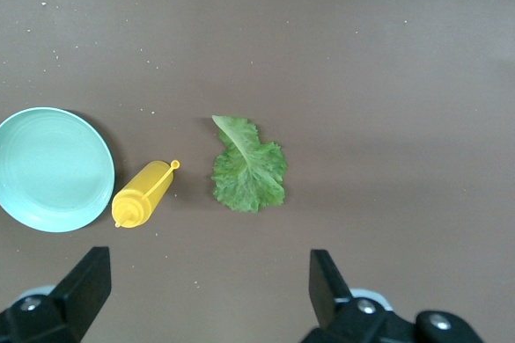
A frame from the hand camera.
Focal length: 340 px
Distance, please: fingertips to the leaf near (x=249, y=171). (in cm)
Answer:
Approx. 36.0 centimeters.
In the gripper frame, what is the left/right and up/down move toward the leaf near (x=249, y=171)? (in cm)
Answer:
Right 3.5 centimeters, then down 3.9 centimeters.
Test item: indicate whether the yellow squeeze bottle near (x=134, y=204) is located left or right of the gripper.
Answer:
Left.
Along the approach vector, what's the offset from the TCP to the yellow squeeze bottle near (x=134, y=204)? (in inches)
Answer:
Approx. 8.8 inches.
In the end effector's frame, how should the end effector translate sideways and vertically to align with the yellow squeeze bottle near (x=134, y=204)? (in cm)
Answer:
Left 10.3 centimeters, then down 4.8 centimeters.
